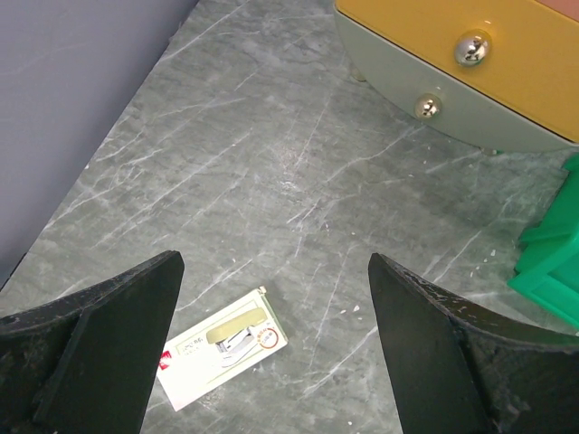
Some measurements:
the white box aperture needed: 5 centimetres.
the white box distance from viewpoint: 30 centimetres.
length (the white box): 11 centimetres.
